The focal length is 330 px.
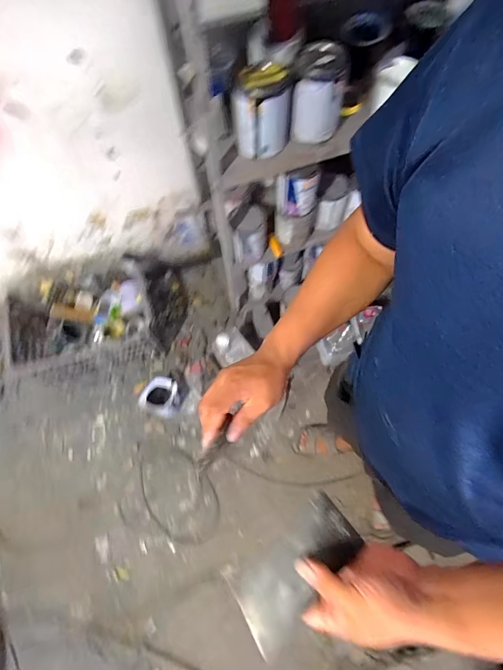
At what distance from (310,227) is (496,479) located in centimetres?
88.9

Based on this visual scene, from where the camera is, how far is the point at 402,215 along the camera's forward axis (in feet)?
0.882

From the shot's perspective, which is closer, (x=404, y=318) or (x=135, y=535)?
(x=404, y=318)

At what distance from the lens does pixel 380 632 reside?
11.30 inches

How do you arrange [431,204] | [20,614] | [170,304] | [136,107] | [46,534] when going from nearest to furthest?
[431,204]
[136,107]
[20,614]
[46,534]
[170,304]

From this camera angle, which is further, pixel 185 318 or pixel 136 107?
pixel 185 318

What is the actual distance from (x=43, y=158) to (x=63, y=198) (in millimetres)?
149

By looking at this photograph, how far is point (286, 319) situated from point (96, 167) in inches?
34.06

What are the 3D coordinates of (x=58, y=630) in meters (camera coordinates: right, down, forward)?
(-0.620, 0.947, 1.066)

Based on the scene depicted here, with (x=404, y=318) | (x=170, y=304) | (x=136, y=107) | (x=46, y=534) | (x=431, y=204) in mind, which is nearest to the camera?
(x=431, y=204)

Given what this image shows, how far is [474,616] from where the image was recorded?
27.7 centimetres

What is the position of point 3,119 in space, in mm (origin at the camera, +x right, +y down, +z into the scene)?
(-578, -503, 777)

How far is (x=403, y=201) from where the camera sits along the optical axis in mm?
263

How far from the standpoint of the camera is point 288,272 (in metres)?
1.300

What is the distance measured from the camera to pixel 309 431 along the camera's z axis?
1281 millimetres

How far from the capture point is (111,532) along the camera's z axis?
3.829ft

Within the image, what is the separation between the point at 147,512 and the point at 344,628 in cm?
109.3

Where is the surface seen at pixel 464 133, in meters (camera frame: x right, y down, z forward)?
(0.129, -0.123, 0.203)

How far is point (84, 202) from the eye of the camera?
107.9cm

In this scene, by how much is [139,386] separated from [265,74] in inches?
44.43

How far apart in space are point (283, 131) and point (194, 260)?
912 mm

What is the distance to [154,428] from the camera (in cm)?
131.2
